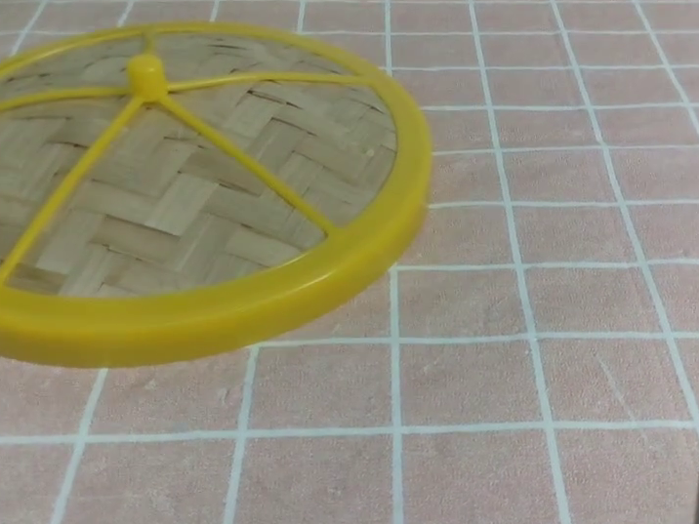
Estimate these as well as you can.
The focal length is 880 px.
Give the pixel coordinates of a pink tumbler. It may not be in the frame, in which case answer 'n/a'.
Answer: n/a
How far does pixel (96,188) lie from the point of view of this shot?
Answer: ~331 mm
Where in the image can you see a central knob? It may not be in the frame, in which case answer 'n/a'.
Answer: (145,68)
